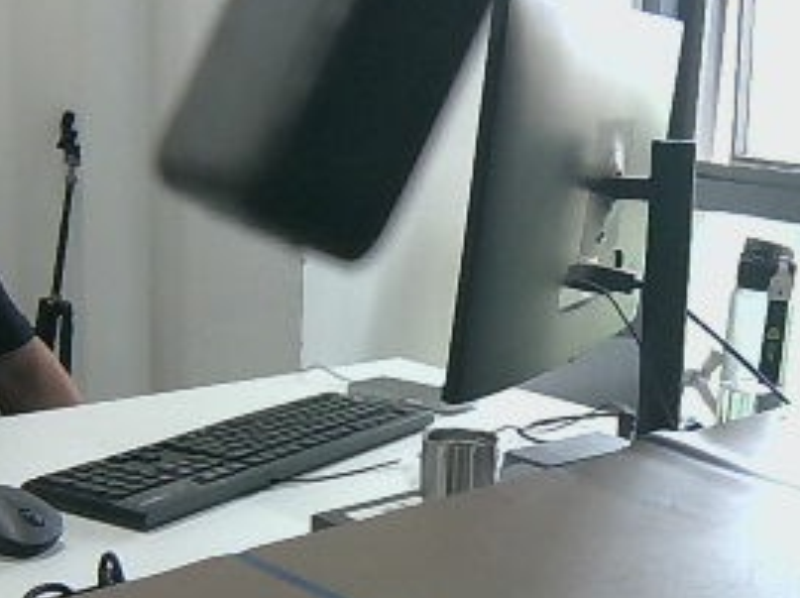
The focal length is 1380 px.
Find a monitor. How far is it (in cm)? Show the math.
Position in the image: (575, 260)
Opposite edges: (564, 366), (606, 6)
Apparent size = √((606 - 564)² + (366 - 6)²) = 362 px
Real size ≈ 31.4 cm
Depth = focal length × real size / apparent size = 1380 × 31.4 / 362 = 119.7 cm
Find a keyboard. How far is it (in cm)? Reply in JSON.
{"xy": [153, 483], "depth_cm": 118.5}
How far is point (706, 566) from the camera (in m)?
0.848
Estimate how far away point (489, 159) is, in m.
1.000
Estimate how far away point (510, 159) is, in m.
1.027
